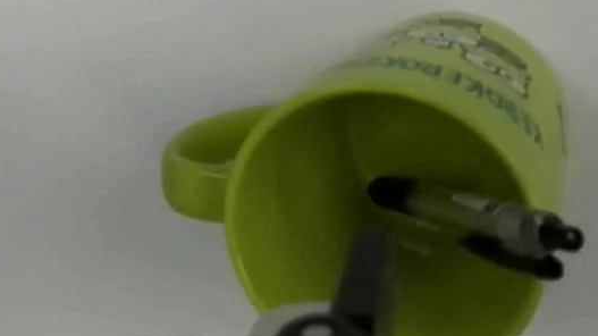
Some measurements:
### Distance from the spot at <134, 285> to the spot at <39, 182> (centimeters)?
about 5.8 cm

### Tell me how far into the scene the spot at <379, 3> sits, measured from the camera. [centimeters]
about 29.5 cm

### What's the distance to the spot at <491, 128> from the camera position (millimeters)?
about 200 mm

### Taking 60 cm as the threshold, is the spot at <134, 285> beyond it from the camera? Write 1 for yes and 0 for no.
0

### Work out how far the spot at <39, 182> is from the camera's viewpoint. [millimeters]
about 378 mm

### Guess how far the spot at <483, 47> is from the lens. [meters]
about 0.253 m

